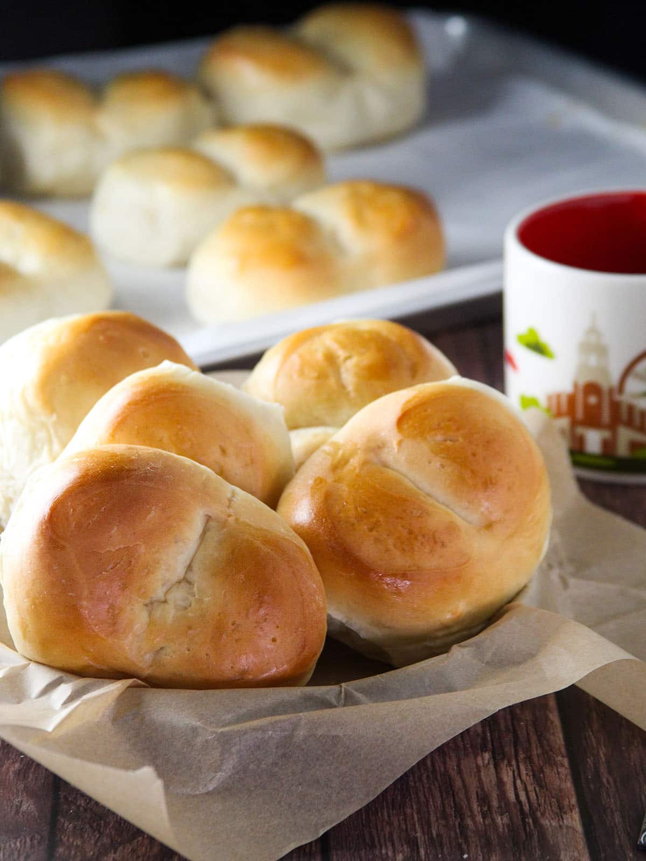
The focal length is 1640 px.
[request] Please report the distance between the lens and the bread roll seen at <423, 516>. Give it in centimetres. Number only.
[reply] 47.5
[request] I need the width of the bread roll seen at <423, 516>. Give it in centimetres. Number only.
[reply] 8.5
